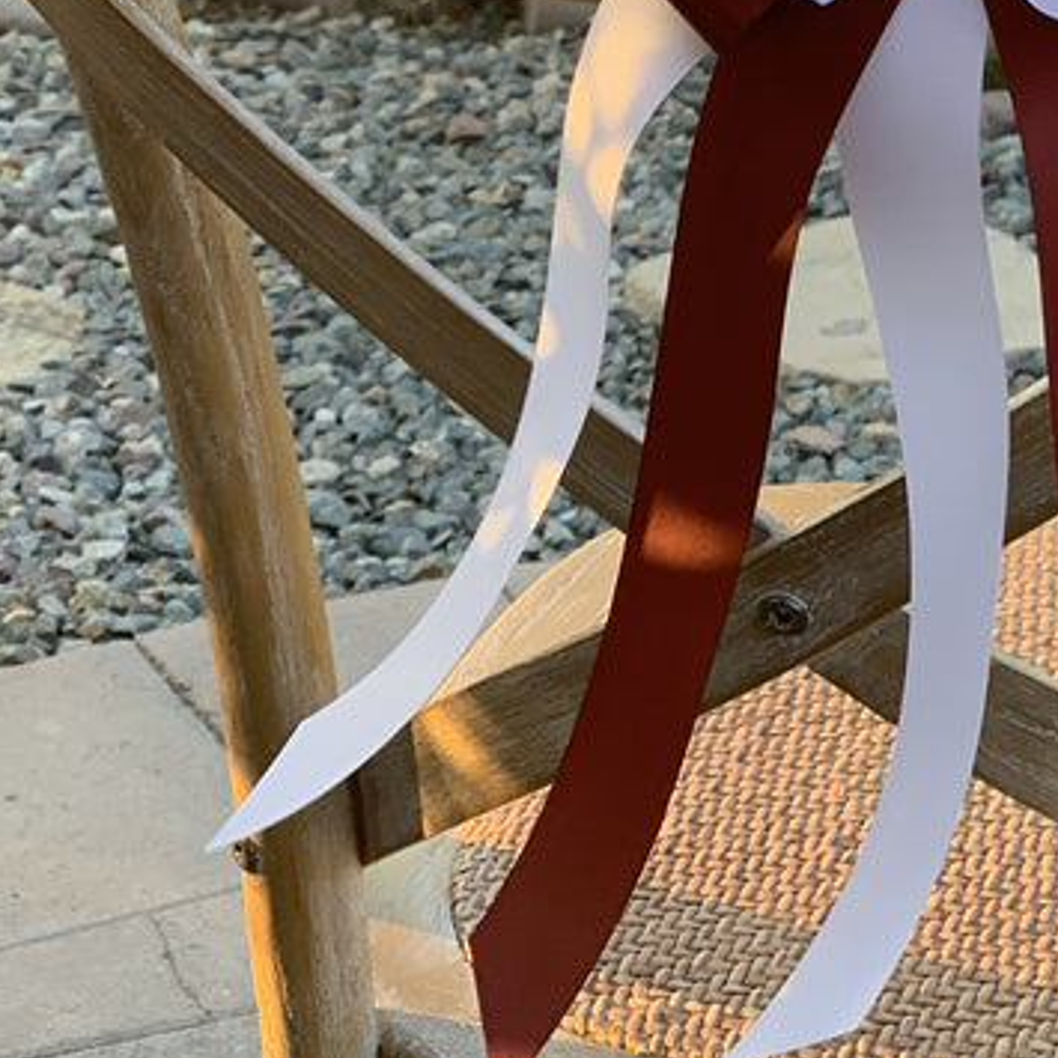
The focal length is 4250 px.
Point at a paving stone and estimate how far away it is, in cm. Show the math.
Location: (847, 302)
Endpoints: (627, 293), (1038, 302)
Size in the image = √((1038 - 627)² + (302 - 293)²) = 411 px
Actual size ≈ 28.8 cm
Distance = focal length × actual size / size in the image = 4250 × 28.8 / 411 = 297.8 cm
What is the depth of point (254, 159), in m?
1.058
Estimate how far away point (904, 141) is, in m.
0.978
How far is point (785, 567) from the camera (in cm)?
105.0
